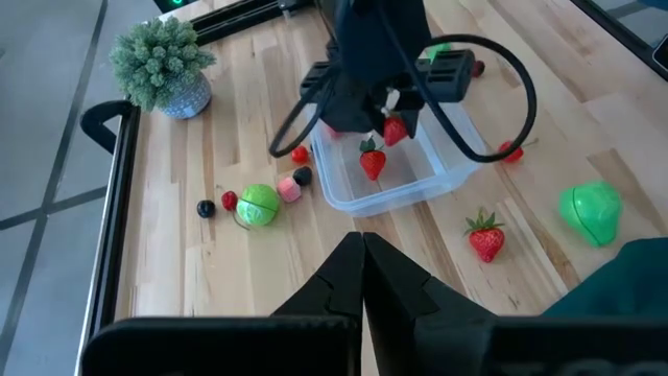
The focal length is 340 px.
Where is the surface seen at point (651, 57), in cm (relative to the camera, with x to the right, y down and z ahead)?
(38.3, -16.2, 40.7)

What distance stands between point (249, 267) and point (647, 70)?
53.5cm

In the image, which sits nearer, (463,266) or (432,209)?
(463,266)

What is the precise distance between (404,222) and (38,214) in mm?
2355

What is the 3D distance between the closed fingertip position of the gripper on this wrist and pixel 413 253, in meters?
0.27

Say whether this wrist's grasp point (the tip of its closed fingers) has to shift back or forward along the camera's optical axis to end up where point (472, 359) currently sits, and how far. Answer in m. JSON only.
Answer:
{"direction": "back", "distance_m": 0.068}

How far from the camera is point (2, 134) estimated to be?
2.42 meters

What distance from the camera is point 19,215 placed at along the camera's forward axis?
194.1 cm

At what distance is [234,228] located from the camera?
435 millimetres

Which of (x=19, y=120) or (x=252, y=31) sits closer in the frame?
(x=252, y=31)

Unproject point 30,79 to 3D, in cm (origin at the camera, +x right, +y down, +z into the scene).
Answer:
(-250.7, -91.2, 274.1)

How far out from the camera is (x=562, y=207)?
325 millimetres

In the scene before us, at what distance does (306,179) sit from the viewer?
0.43 meters

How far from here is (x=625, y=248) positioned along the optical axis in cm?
29.8

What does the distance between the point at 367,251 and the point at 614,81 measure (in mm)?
484

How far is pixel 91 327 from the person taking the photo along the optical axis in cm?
40.0

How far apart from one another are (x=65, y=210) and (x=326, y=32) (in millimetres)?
2015

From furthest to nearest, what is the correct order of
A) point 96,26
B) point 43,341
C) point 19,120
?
point 96,26
point 19,120
point 43,341

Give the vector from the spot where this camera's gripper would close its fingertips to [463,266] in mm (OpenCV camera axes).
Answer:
(119, 58, 232)

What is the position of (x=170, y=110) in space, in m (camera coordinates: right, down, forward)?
(-0.263, -0.128, 0.532)

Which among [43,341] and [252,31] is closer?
[252,31]

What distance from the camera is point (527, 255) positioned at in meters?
0.33

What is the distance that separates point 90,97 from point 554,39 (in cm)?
289.6

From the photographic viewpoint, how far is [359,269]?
7.7 cm

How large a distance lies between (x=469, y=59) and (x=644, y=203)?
0.23m

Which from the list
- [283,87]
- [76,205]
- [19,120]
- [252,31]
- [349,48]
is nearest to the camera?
[349,48]

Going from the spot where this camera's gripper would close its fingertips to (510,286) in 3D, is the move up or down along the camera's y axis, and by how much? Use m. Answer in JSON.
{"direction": "down", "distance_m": 0.073}
